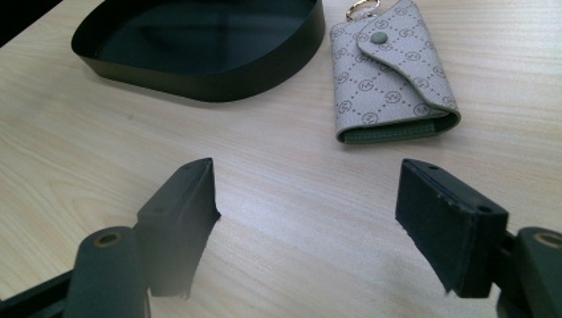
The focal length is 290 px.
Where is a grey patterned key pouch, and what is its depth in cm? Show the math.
Pixel: (395, 100)
Opposite edges: (336, 98), (439, 59)
Size in pixels = sqrt((439 - 336)^2 + (98 - 59)^2) = 110 px
Real size: about 6.2 cm
Distance from the camera = focal length * real size / size in pixels = 290 * 6.2 / 110 = 16.3 cm
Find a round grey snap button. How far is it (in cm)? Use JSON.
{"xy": [379, 36], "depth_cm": 18.0}
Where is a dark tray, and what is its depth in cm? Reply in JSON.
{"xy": [203, 49], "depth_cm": 28.0}
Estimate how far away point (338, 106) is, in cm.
17.4
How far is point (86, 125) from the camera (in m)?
0.268
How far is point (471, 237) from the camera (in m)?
0.065
